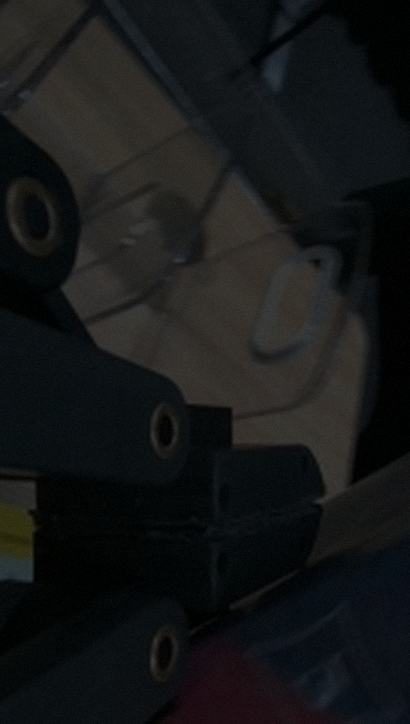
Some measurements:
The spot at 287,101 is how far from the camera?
approximately 188.3 cm
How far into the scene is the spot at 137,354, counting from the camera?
approximately 41.3 cm
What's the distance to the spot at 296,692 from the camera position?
approximately 9.3 cm
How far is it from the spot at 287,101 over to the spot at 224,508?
approximately 195.1 cm
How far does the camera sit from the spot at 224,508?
approximately 8.5 cm
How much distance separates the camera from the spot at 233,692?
approximately 9.8 cm
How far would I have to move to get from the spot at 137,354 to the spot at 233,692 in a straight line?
approximately 32.3 cm
